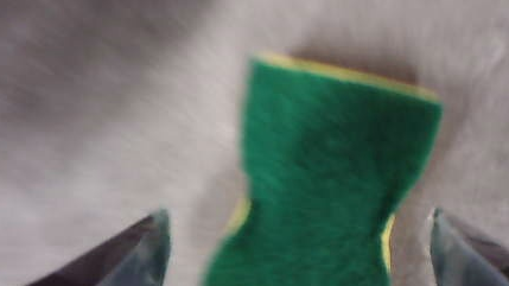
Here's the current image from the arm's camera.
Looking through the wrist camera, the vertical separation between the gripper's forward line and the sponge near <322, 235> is 2.7cm down.
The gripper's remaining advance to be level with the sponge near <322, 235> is 3.5cm.
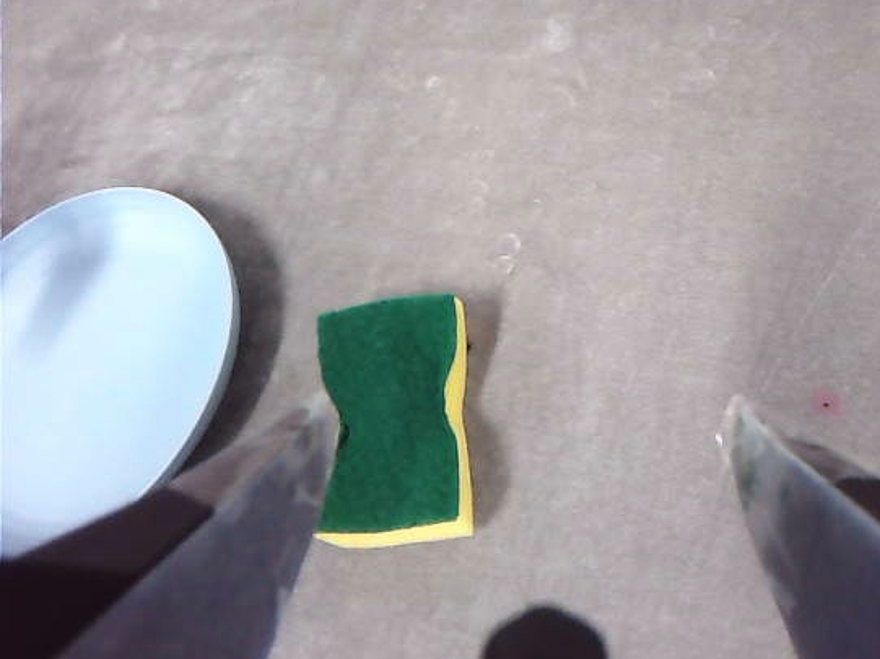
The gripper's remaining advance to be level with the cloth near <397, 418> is 14.7cm.
